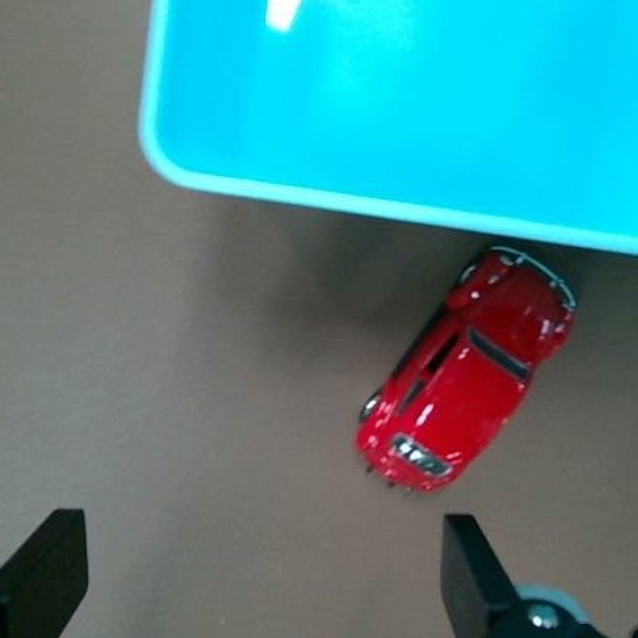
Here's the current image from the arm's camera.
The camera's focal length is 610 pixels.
Input: Would the test x < width / 2 evaluate to true for the toy?
Output: no
Input: If air were blown at the toy from the outside inward toward the photo's middle, which way would the toy be pushed, left or right?
Output: left
